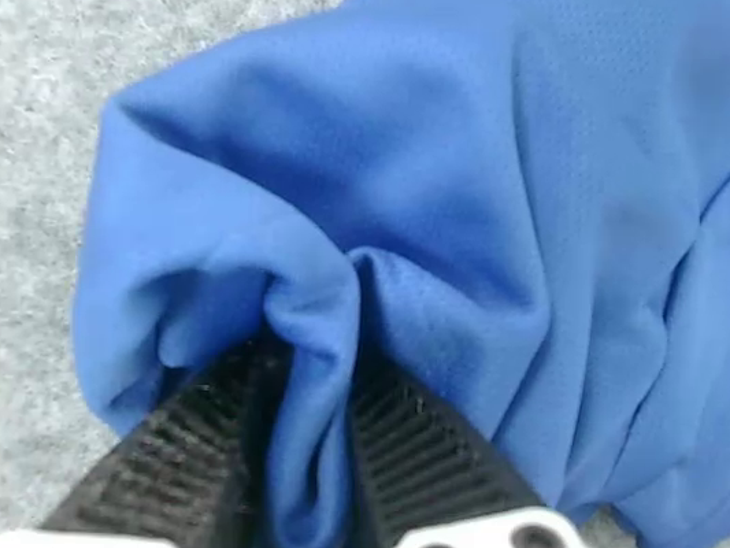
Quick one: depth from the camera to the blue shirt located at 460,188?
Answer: ~116 mm
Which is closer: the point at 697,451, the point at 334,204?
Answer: the point at 334,204
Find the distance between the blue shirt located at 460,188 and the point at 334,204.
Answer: ~25 mm
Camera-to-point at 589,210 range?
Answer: ~130 mm
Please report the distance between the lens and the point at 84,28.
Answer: ~144 mm
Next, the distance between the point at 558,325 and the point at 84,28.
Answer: ~126 mm
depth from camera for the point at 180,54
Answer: ~148 mm
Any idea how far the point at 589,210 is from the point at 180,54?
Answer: ~101 mm
